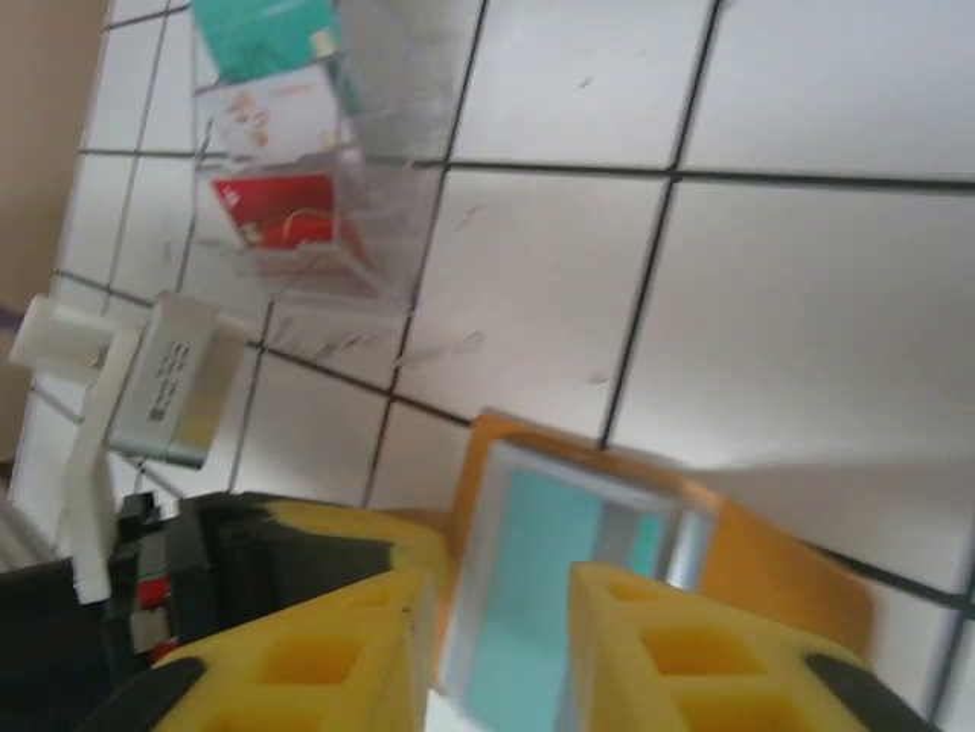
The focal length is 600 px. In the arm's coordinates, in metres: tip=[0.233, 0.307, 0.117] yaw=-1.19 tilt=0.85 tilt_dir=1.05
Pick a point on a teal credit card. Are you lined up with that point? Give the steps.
Teal credit card: pixel (255, 38)
Spot straight below the gripper: (695, 538)
Offset right in the image ≈ -0.144 m
Offset up in the image ≈ 0.194 m
Image right, in the arm's axes = (cos(yaw), sin(yaw)) = (cos(-1.19), sin(-1.19)) = (0.372, -0.928)
Image up, in the arm's axes = (-sin(yaw), cos(yaw)) = (0.928, 0.372)
Move = offset right * image right + offset up * image up = -0.144 * (0.372, -0.928) + 0.194 * (0.928, 0.372) = (0.126, 0.206) m
Goal = tip + move = (0.233, 0.307) + (0.126, 0.206) = (0.359, 0.513) m
Length of the move = sqrt(0.126^2 + 0.206^2) = 0.241 m
Lined up (within 0.02 m)? 0.241 >= 0.02, so no
